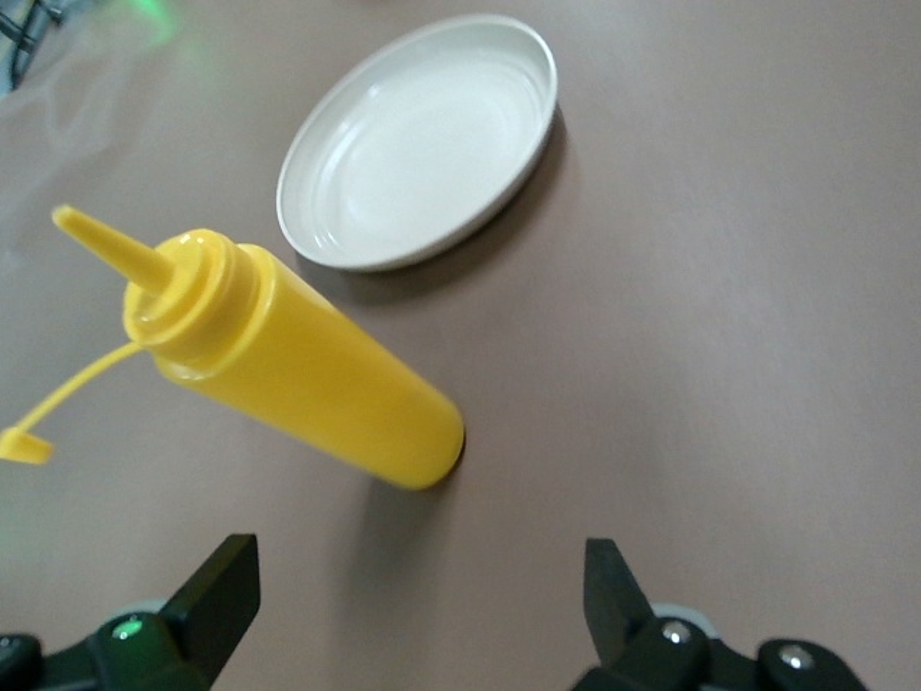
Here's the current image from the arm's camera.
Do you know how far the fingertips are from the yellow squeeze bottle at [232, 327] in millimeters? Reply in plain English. The Euclidean distance from the gripper fingertips to the yellow squeeze bottle at [232, 327] is 84 millimeters.
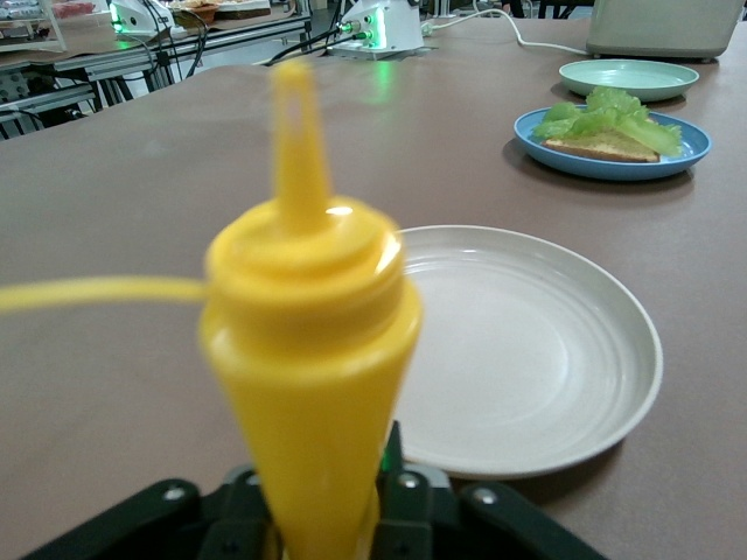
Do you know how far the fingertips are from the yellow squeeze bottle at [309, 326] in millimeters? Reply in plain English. The Euclidean distance from the gripper fingertips to the yellow squeeze bottle at [309, 326] is 103 millimeters.
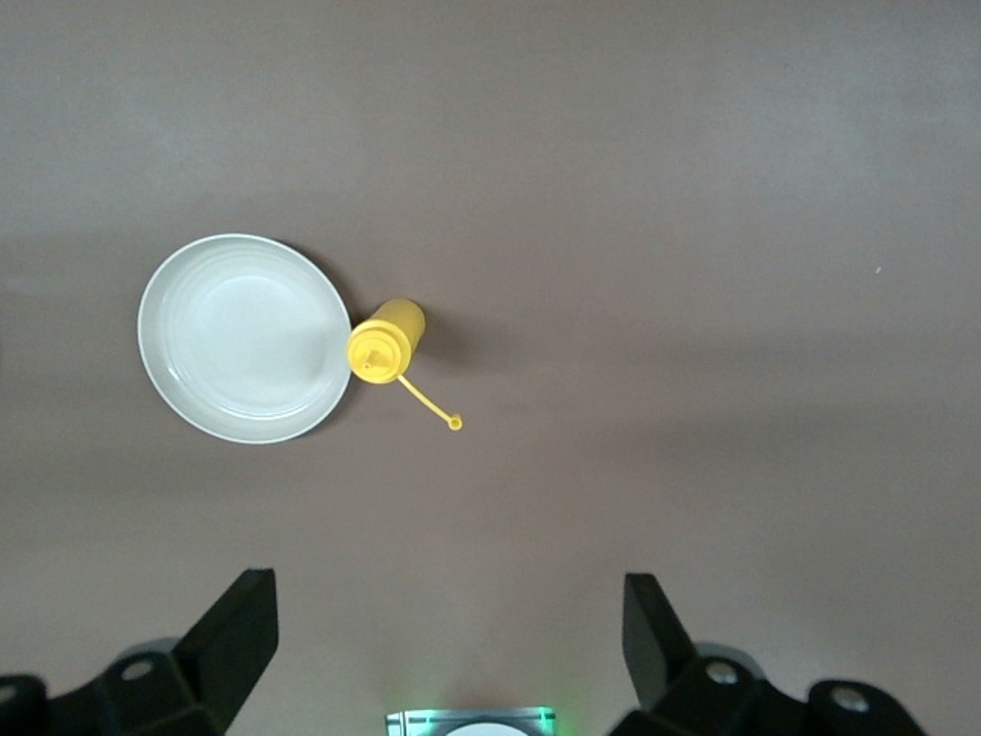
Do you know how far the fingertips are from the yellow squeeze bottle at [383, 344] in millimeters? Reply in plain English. The Euclidean distance from the gripper fingertips to the yellow squeeze bottle at [383, 344] is 278 millimeters.
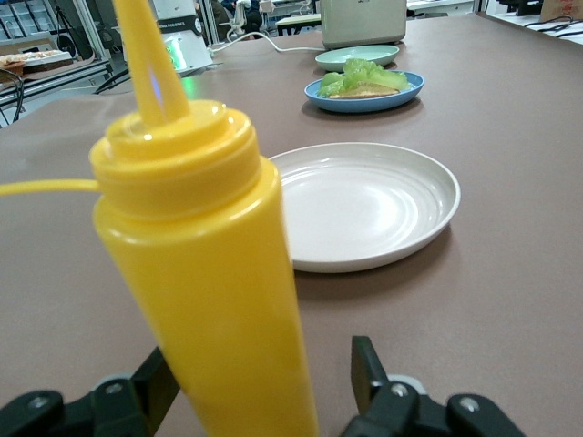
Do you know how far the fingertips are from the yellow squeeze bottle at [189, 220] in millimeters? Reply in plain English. The Euclidean distance from the gripper fingertips to the yellow squeeze bottle at [189, 220] is 111 millimeters.
